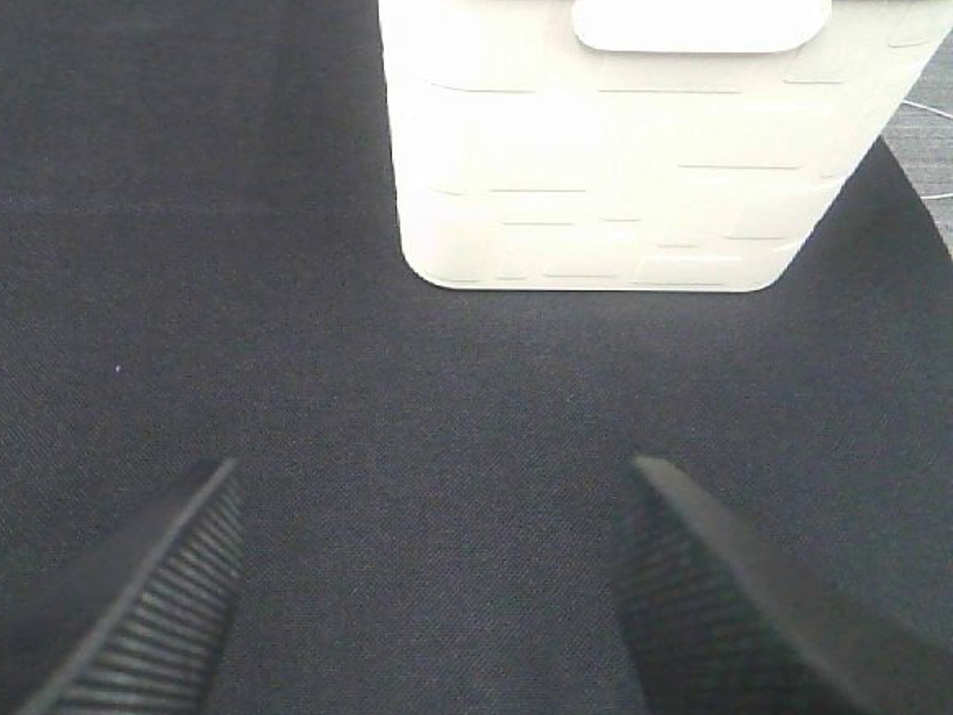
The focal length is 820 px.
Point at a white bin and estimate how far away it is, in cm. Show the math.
Pixel: (609, 154)
Opposite edges: (389, 115), (891, 115)
Size in the image = 891 - 389 = 502 px
True size ≈ 21.3 cm
Distance from the camera = focal length × true size / size in the image = 820 × 21.3 / 502 = 34.8 cm
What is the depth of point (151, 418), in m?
0.397
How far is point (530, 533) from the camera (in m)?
0.364
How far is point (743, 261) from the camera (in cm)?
42.9
